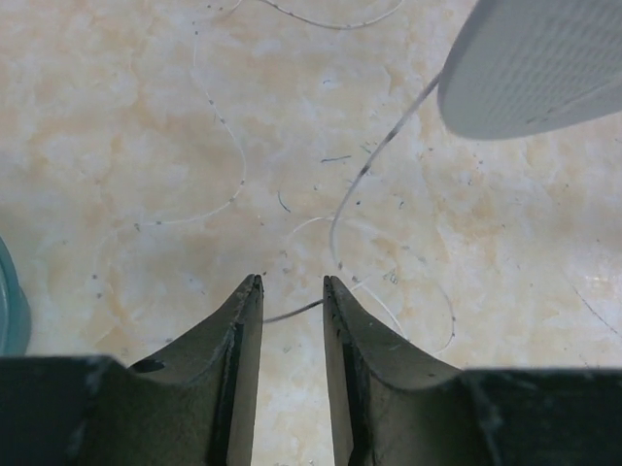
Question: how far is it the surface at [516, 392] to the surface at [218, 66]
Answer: 34.5 cm

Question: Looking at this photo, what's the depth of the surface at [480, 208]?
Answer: 34.1 cm

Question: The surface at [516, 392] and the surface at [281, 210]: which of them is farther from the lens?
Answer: The surface at [281, 210]

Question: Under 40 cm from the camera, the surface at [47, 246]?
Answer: Yes

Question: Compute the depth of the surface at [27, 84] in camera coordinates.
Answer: 31.0 cm

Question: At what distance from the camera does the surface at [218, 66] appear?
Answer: 33.3 cm

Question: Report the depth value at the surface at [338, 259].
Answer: 31.8 cm

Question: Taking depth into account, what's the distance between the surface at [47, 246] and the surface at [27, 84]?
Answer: 12.8 cm

